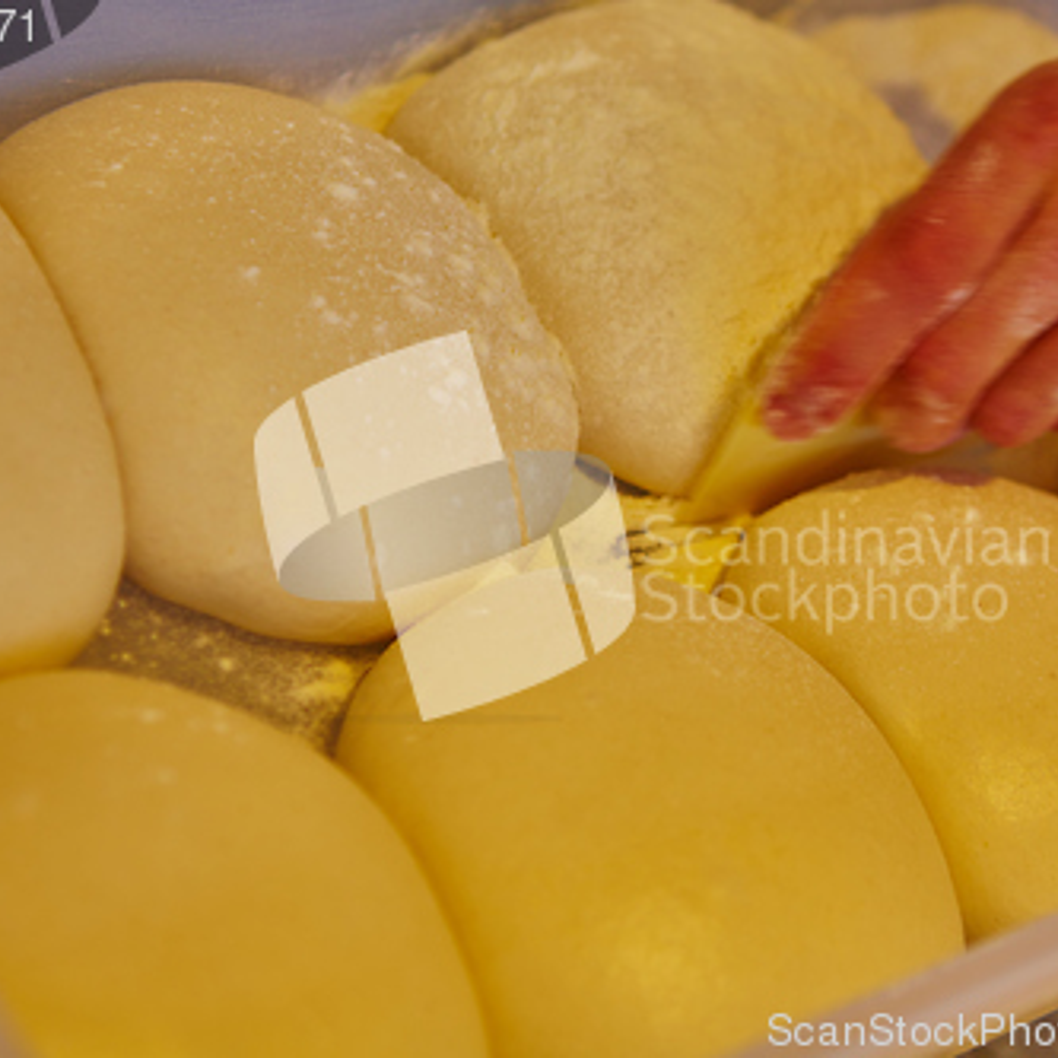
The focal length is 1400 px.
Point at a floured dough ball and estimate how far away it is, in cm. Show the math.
Position in the image: (252, 306)
Edge pixels: (100, 96), (386, 630)
Span in pixels = sqrt((386 - 100)**2 + (630 - 96)**2) = 606 px
Physical span ~ 16.0 cm
Distance from the camera = focal length * physical span / span in pixels = 1400 * 16.0 / 606 = 37.0 cm
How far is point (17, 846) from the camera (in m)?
0.296
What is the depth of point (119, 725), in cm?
31.9
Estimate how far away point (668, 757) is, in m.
0.357
